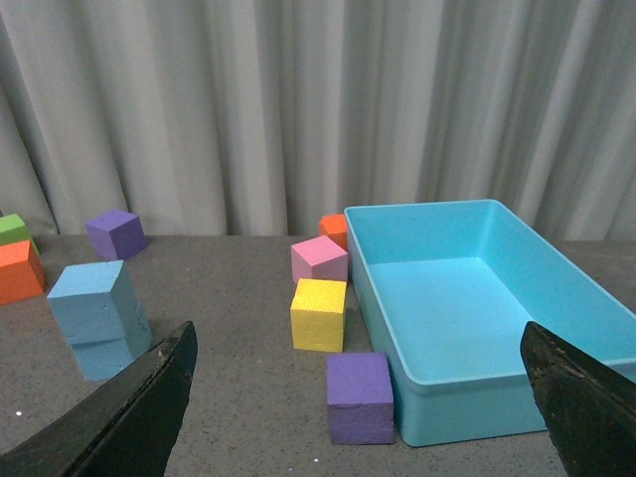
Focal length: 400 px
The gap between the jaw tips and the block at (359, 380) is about 28 cm.
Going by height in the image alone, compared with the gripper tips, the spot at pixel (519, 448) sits lower.
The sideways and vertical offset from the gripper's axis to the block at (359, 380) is 3 cm to the right and 22 cm down.
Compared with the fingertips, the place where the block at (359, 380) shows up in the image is lower.
